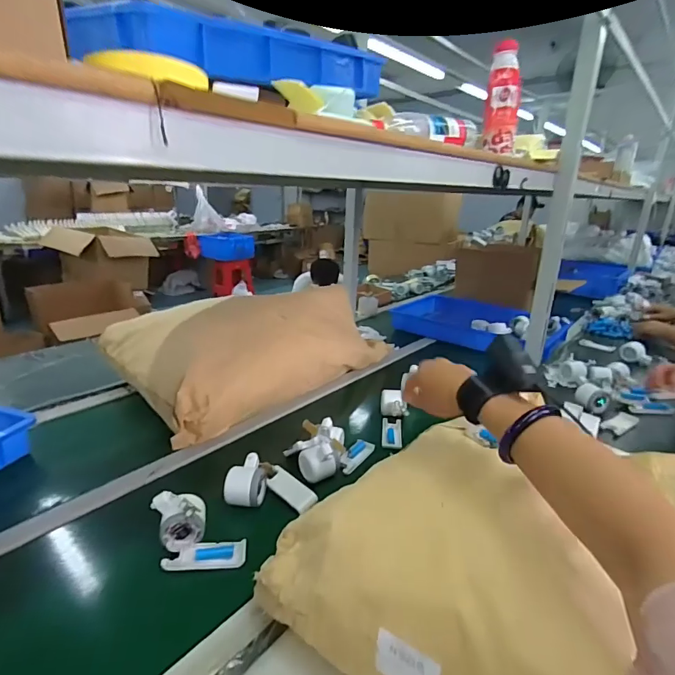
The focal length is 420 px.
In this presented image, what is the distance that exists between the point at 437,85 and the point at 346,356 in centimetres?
205.0

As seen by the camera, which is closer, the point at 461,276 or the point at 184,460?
the point at 184,460

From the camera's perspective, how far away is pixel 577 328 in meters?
1.623

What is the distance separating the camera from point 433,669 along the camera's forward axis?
0.350 m

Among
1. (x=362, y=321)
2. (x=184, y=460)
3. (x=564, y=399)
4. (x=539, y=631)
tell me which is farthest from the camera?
(x=362, y=321)

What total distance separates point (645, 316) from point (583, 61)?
3.346 ft

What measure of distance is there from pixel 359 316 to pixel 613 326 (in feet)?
3.106

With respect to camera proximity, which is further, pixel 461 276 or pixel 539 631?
pixel 461 276

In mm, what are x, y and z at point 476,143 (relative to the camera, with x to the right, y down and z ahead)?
(271, -380, 813)

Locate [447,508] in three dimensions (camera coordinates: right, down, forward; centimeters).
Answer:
(11.0, 17.1, 41.7)

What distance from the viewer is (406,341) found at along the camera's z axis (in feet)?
4.811

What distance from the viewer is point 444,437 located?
56.8 centimetres

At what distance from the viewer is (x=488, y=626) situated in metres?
0.338

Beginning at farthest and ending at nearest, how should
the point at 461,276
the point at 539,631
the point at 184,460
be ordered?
the point at 461,276 → the point at 184,460 → the point at 539,631

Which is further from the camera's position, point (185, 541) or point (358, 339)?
point (358, 339)

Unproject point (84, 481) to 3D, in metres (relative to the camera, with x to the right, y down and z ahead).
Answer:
(-0.549, 0.312, 0.903)

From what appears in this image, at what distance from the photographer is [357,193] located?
1416mm

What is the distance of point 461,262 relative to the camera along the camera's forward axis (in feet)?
6.209

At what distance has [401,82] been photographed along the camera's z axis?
96.04 inches

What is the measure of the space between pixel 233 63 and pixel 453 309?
1.289 m

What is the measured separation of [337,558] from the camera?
16.97 inches

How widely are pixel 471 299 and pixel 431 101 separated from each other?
1.400 meters

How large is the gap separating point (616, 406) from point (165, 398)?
3.401 feet
